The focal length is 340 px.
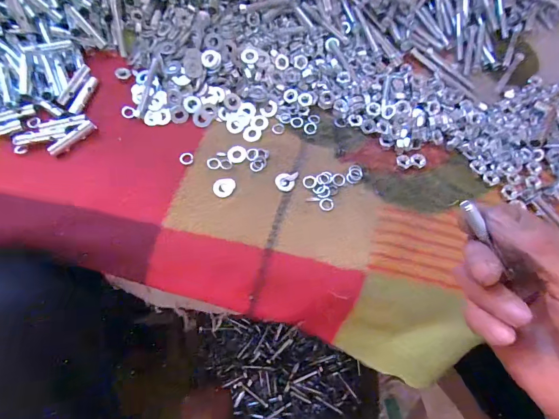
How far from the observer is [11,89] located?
0.318 m

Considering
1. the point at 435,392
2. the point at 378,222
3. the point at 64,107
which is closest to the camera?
the point at 378,222

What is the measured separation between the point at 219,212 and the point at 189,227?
0.091 feet

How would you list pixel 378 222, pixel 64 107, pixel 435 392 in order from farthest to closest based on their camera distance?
pixel 435 392 → pixel 64 107 → pixel 378 222

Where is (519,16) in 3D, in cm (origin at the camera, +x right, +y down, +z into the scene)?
(25.2, -20.2, 35.4)

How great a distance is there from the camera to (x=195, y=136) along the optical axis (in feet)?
1.028

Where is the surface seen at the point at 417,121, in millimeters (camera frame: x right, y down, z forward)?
(127, -81, 310)

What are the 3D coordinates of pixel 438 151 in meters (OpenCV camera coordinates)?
(0.146, -0.053, 0.309)

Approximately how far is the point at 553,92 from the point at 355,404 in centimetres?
48.3

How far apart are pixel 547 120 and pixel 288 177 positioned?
0.242 m

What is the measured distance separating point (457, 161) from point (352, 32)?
0.527ft

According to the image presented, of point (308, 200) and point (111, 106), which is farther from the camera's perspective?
point (111, 106)

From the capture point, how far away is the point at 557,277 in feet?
0.535

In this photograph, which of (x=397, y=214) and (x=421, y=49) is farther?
(x=421, y=49)

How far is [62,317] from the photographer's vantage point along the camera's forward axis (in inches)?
14.11

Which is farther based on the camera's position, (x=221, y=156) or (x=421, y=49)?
(x=421, y=49)

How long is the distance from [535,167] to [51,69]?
46.1 cm

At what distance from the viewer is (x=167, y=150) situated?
0.308 m

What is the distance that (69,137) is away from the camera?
0.297 m

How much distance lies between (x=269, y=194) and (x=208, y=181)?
5.4cm

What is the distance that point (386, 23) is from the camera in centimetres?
33.3

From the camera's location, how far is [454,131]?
30.8 cm

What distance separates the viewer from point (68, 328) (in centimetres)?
36.1
